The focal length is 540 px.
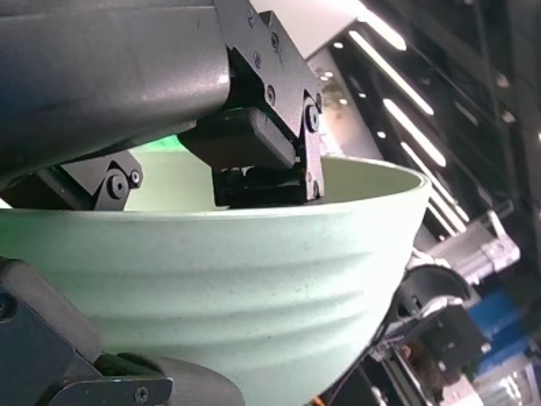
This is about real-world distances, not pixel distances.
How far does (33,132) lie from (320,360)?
0.12m

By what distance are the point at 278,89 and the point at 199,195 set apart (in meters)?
0.18

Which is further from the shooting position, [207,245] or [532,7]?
[532,7]

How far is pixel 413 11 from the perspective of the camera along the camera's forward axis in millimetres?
5867

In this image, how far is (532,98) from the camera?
5126 mm

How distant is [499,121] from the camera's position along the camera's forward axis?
227.48 inches

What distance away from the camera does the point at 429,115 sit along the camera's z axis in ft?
19.77

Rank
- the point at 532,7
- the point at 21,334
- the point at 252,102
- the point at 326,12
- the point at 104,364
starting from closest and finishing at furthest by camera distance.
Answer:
the point at 21,334
the point at 104,364
the point at 252,102
the point at 326,12
the point at 532,7

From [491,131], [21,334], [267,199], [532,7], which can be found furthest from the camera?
[491,131]

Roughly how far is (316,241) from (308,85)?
0.179 feet

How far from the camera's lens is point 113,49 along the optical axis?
8.2 cm

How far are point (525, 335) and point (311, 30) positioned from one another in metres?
6.27

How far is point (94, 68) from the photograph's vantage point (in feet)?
0.26

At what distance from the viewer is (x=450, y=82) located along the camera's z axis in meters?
6.09

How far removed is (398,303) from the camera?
1913 millimetres

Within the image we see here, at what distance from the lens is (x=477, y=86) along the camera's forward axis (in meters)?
5.76

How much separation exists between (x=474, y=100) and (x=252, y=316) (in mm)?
6300

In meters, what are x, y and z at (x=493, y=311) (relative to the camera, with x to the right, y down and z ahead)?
(2.653, 1.294, 6.354)

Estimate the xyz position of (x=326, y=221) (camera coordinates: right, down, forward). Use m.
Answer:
(0.014, 0.005, 0.136)

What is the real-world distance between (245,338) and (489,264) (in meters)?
2.81

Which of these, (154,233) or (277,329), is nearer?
(154,233)

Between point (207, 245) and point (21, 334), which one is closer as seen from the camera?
point (21, 334)

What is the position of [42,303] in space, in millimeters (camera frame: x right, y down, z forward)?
(-43, 19, 96)
